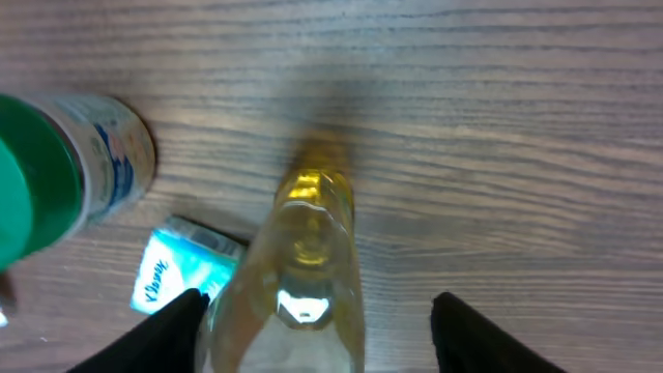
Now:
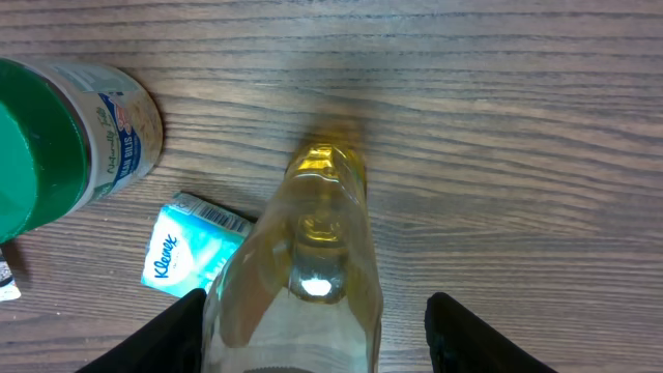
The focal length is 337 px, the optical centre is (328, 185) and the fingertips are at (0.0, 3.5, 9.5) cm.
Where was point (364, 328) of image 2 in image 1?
[348, 354]
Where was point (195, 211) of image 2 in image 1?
[186, 236]
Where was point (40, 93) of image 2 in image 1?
[37, 127]
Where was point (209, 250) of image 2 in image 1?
[200, 273]
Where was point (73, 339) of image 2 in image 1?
[57, 365]
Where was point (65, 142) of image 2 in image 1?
[60, 174]
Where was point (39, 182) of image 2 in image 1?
[34, 214]
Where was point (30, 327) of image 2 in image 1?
[15, 355]
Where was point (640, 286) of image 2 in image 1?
[619, 302]
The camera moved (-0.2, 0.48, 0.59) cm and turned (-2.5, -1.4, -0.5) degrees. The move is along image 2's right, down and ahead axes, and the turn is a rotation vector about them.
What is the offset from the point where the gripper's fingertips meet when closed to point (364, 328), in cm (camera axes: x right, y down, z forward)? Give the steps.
Match in image 1: (348, 354)
Lens distortion: small
With the camera's turn undone = (348, 354) rotated by (2.5, 1.4, 0.5) degrees = (354, 336)
Parallax in x = 354 - 364 = -10 px
Pixels from centre = 354 - 328 = 26 px
Depth = (focal length * move right - pixels from centre * move ahead) / parallax = (337 * (-0.2) - 26 * 0.59) / (-10) = (-67.4 - 15.34) / (-10) = -82.74 / (-10) = 8.3 cm
Right of the camera = (x - centre x) * depth / focal length = (364 - 328) * 8.3 / 337 = 0.9 cm
Down from the camera = (y - centre y) * depth / focal length = (328 - 185) * 8.3 / 337 = 3.5 cm
From the fingertips = (right, down, depth) - fingertips = (0.9, 3.5, 8.3) - (0.0, 3.5, 9.5) = (0.9, 0.0, -1.2) cm
Between the fingers? yes
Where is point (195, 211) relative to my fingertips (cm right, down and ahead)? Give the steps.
Match in image 1: (186, 236)
Lens distortion: small
With the camera's turn undone = (186, 236) rotated by (2.5, 1.4, 0.5) degrees = (196, 219)
Parallax in y = 219 - 211 = 8 px, too small to triangulate
Depth: about 18.2 cm
Right of the camera = (x - centre x) * depth / focal length = (195 - 328) * 18.2 / 337 = -7.2 cm
Down from the camera = (y - centre y) * depth / focal length = (211 - 185) * 18.2 / 337 = 1.4 cm
From the fingertips = (right, down, depth) - fingertips = (-7.2, 1.4, 18.2) - (0.0, 3.5, 9.5) = (-7.2, -2.1, 8.7) cm
Between the fingers? no
